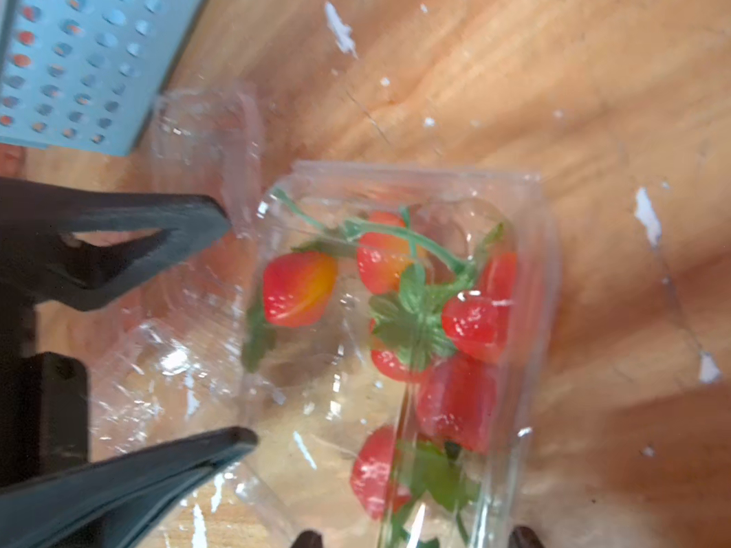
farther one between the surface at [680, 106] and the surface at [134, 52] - the surface at [134, 52]
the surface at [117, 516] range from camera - 13.9 cm
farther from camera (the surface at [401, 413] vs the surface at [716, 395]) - the surface at [401, 413]
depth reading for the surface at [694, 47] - 9.1 cm
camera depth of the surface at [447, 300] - 12.2 cm
